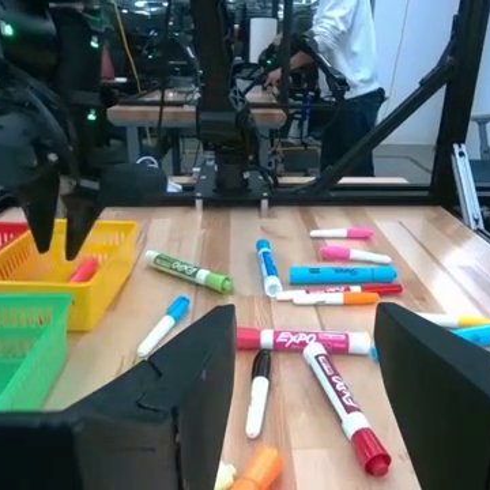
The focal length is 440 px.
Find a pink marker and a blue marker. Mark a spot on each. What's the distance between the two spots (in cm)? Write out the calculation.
Pink marker: pixel (358, 233), depth ≈ 62.1 cm
Blue marker: pixel (304, 274), depth ≈ 49.2 cm
Gap in the image plane ≈ 10.0 cm
Depth gap = 62.1 - 49.2 = 12.9 cm
Straight-line distance = √(gap in the image plane² + depth gap²) = √(10.0² + 12.9²) = 16.3 cm
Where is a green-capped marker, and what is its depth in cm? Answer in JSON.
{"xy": [177, 267], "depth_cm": 49.7}
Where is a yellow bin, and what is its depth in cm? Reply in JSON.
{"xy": [19, 271], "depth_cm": 44.3}
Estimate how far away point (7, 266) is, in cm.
42.4
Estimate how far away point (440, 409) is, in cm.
7.6
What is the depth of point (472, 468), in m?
0.067
